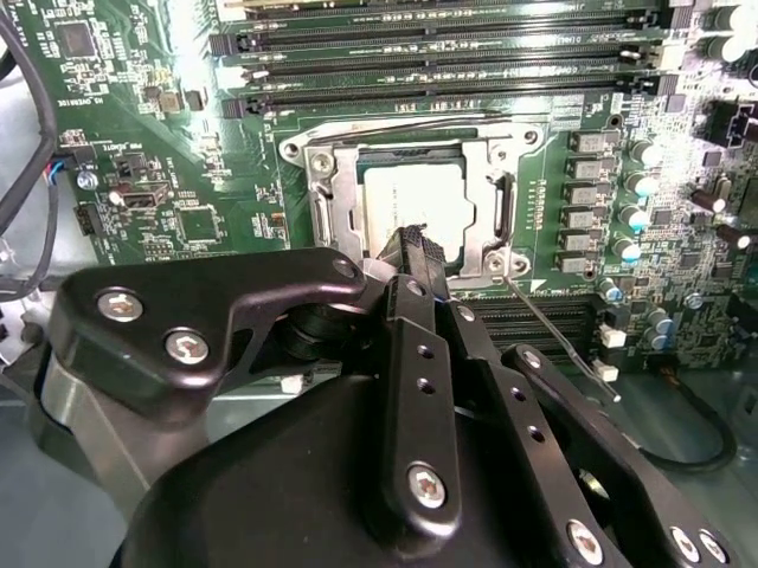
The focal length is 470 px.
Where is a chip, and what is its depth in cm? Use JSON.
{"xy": [75, 36], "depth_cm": 16.9}
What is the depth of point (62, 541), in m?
0.172
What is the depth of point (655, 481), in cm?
9.2
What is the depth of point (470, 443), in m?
0.088
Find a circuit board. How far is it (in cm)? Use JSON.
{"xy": [185, 97], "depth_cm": 17.8}
